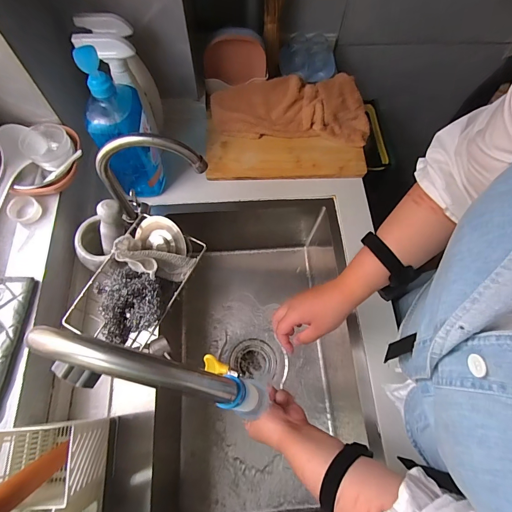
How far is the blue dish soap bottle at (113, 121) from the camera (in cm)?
58.5
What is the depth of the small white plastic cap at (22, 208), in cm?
55.1
